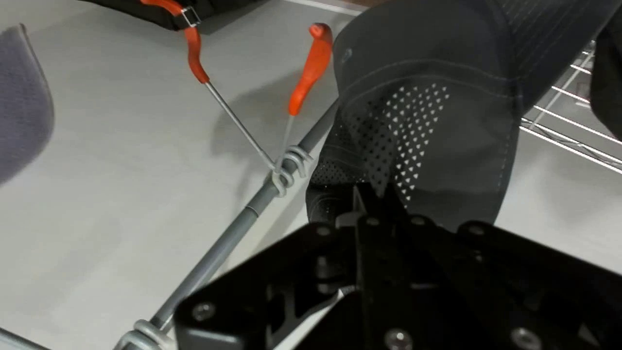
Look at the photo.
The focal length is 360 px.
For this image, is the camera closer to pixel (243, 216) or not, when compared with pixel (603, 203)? Yes.
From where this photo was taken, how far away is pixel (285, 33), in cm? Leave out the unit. 129.8
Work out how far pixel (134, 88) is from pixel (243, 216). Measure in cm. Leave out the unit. 73.7
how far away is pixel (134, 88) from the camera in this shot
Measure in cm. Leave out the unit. 106.2
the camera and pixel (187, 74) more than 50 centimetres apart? Yes.
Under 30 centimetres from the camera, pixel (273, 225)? No.
